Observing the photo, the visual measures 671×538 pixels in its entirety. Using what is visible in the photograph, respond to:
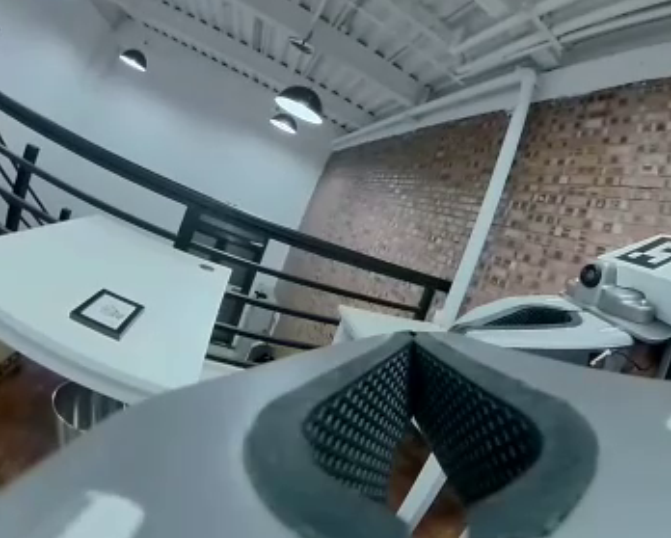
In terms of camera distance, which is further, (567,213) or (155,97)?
(155,97)

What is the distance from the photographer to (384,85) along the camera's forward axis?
2.716 meters

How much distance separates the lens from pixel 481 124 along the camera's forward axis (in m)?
1.946

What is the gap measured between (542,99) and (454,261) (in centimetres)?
129.8

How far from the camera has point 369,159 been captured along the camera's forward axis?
13.078 feet

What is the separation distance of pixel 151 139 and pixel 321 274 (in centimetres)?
367.4

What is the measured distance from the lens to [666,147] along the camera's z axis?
2.189 feet

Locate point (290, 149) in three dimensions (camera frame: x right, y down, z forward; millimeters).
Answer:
(-903, -2141, 5115)

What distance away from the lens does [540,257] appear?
1281 mm

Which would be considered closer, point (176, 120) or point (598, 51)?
point (598, 51)

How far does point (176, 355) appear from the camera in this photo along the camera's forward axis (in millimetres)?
684

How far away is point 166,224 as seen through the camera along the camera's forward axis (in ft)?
15.995

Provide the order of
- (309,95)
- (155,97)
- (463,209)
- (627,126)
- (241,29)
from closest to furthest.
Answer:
(627,126) < (463,209) < (309,95) < (241,29) < (155,97)

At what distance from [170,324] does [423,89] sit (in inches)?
129.94

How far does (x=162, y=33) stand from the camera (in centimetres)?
384.1

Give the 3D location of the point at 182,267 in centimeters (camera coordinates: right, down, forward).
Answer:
(-60.2, 1.2, 115.3)

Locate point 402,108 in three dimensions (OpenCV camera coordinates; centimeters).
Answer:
(84.4, -217.5, 348.0)

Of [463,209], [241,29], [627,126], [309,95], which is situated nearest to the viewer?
[627,126]

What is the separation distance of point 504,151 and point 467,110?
3.050 feet

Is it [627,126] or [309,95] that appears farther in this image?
[309,95]

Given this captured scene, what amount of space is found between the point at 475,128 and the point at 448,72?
0.532 m

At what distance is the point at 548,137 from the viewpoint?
4.264 ft

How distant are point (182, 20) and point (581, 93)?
4.934m
